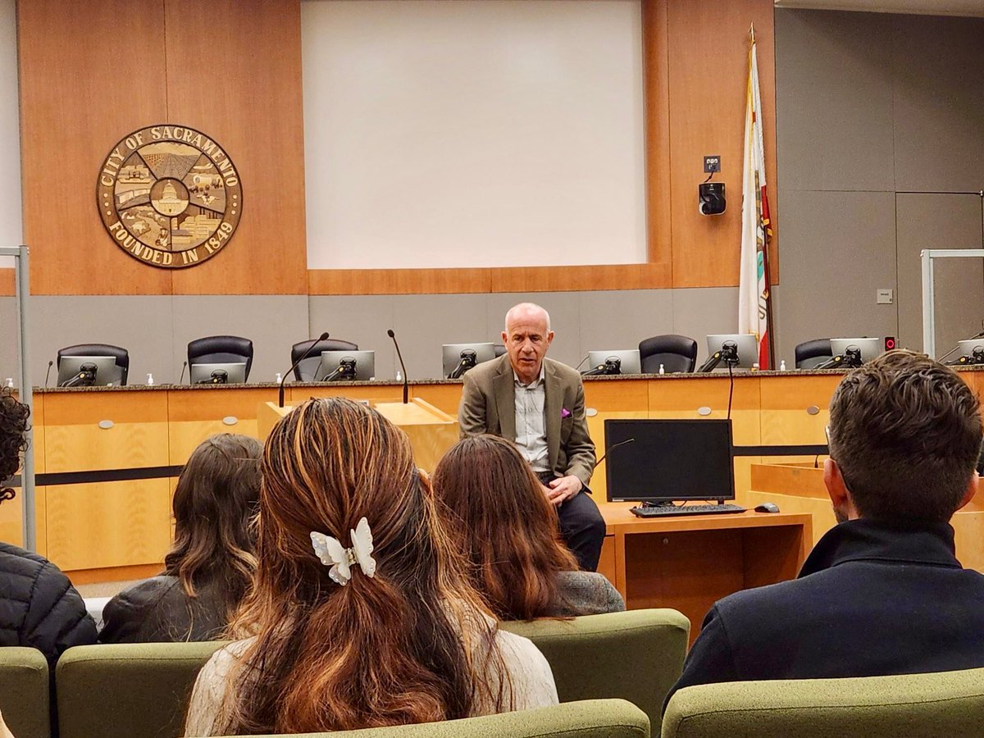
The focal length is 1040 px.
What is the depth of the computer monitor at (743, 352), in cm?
720.7
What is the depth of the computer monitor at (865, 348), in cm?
703.9
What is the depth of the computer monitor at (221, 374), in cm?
660.5
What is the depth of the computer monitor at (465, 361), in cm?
686.7
